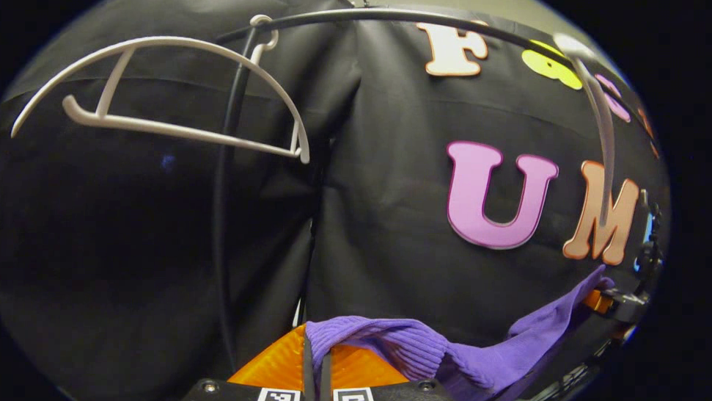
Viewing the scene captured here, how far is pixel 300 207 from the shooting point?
62.8 cm

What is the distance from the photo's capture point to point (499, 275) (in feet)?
1.631

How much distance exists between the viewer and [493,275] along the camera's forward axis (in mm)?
505

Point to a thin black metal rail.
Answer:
(377, 14)

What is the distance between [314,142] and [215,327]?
563mm

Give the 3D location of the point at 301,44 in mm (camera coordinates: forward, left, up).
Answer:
(464, 116, 458)

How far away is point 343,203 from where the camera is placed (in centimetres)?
69.9

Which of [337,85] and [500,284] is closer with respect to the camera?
[500,284]

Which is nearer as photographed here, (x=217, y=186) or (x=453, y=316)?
(x=217, y=186)

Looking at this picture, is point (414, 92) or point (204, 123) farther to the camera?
point (414, 92)

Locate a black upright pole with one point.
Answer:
[221,230]

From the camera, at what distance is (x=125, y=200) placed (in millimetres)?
200

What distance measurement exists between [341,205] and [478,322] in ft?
1.835

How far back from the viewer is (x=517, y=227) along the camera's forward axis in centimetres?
49.9

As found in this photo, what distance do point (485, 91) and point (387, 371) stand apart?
2.390 feet

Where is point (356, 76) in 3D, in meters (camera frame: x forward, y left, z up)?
(0.677, -0.020, 0.466)

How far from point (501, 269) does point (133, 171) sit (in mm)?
775

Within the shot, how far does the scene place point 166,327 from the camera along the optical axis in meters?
0.258

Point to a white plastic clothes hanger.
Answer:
(171, 42)

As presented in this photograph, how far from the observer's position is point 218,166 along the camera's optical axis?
18.8 cm
